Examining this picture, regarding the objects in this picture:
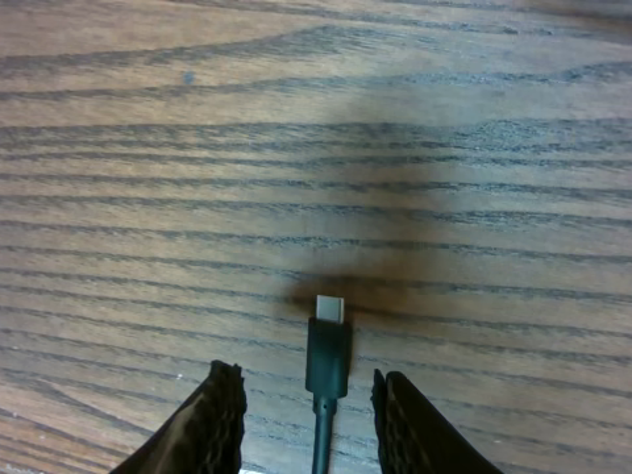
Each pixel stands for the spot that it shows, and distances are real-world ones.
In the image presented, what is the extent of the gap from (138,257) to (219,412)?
7.1 centimetres

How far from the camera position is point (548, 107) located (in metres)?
0.10

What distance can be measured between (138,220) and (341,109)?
0.07 meters

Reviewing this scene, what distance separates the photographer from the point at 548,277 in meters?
0.11

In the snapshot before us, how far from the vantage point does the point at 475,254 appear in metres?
0.11

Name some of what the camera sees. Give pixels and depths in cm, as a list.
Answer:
- charger (328, 362): 11.6 cm

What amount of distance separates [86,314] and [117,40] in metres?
0.08

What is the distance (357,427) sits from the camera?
122mm

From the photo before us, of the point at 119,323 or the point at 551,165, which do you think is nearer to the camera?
the point at 551,165

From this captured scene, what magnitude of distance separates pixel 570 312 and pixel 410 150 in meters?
0.06

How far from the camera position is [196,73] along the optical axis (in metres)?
0.12

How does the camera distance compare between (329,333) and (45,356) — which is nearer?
(329,333)

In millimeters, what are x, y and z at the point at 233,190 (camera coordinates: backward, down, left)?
(-121, -13, 23)

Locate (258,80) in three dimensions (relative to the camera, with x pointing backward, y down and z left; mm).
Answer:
(-117, -43, 16)

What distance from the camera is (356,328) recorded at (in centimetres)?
11.9

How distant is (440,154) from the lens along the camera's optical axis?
111mm

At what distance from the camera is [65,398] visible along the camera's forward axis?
0.14 meters
